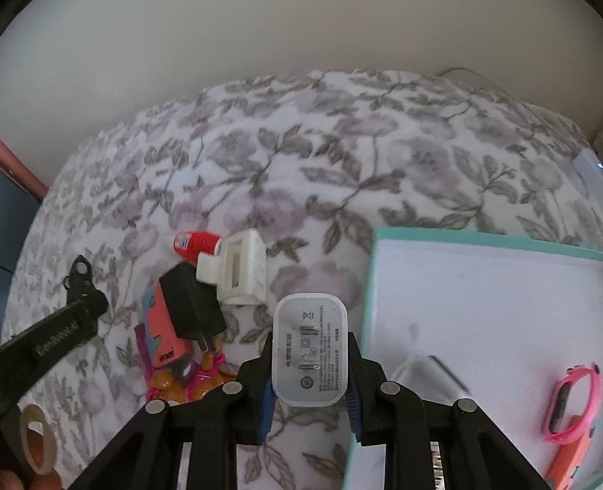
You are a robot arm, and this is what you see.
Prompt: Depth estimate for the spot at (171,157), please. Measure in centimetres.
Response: About 31.7 centimetres.

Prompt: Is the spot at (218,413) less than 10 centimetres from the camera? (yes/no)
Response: Yes.

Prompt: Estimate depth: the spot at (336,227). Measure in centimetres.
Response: About 21.0 centimetres.

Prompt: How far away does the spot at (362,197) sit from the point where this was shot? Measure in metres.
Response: About 0.210 metres.

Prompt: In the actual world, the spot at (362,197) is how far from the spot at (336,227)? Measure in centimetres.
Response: About 3.4 centimetres.

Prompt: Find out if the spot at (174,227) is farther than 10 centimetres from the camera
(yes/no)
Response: Yes.

